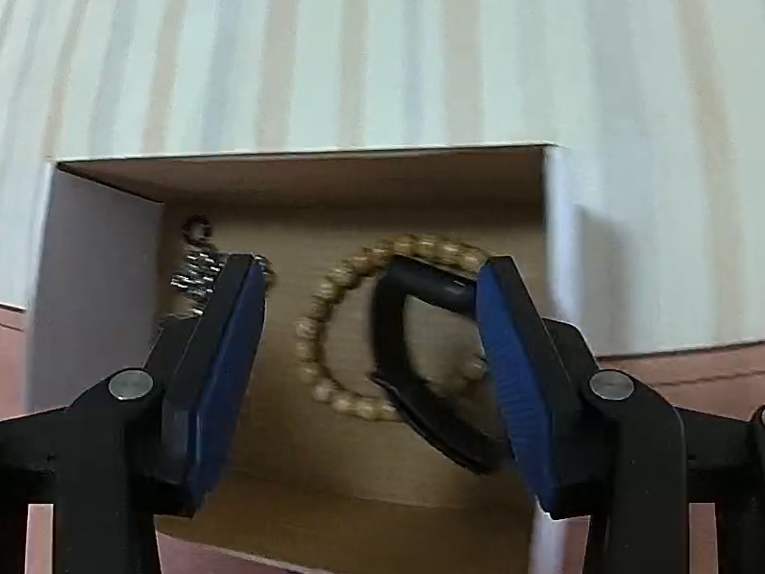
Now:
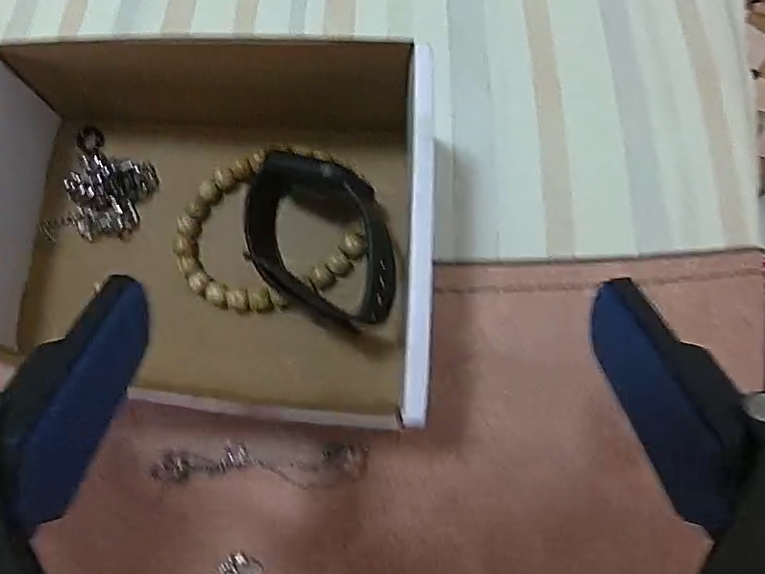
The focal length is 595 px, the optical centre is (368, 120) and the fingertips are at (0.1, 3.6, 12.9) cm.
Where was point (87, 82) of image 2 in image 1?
[185, 182]
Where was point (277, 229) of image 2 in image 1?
[406, 329]
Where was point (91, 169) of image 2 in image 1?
[200, 268]
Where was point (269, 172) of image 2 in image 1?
[391, 281]
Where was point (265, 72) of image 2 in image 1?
[376, 173]
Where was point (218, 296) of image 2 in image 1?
[346, 406]
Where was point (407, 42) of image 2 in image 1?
[537, 141]
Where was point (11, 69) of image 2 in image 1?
[100, 182]
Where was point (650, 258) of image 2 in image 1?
out of view
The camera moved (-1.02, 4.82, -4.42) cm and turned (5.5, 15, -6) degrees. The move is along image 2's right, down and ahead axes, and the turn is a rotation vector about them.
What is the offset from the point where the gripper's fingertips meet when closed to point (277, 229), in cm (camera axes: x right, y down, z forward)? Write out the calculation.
Match in image 1: (406, 329)
Lens distortion: small
With the camera's turn undone = (406, 329) rotated by (-5.5, -15, 6) degrees = (220, 396)
Shift in y = 396 - 229 = 167 px
Pixels from centre = 396 - 120 = 276 px
Depth = (focal length * move down - pixels from centre * move ahead) / shift = (595 * 4.82 - 276 * (-4.42)) / 167 = (2867.9 - (-1219.92)) / 167 = 4087.82 / 167 = 24.5 cm
Right of the camera ≈ -3.9 cm
Down from the camera ≈ 4.5 cm
Offset = (right, down, depth) - fingertips = (-3.9, 4.5, 24.5) - (0.1, 3.6, 12.9) = (-4.0, 0.9, 11.6) cm
Between the fingers? no
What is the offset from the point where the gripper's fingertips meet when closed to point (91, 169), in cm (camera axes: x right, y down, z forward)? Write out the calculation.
Match in image 1: (200, 268)
Lens distortion: large, but it has little effect on this depth
With the camera's turn undone = (200, 268) rotated by (-5.5, -15, 6) degrees = (-16, 323)
Shift in y = 323 - 169 = 154 px
Pixels from centre = 323 - 120 = 203 px
Depth = (focal length * move down - pixels from centre * move ahead) / shift = (595 * 4.82 - 203 * (-4.42)) / 154 = (2867.9 - (-897.26)) / 154 = 3765.16 / 154 = 24.4 cm
Right of the camera ≈ -12.3 cm
Down from the camera ≈ 2.2 cm
Offset = (right, down, depth) - fingertips = (-12.3, 2.2, 24.4) - (0.1, 3.6, 12.9) = (-12.4, -1.4, 11.5) cm
Between the fingers? no
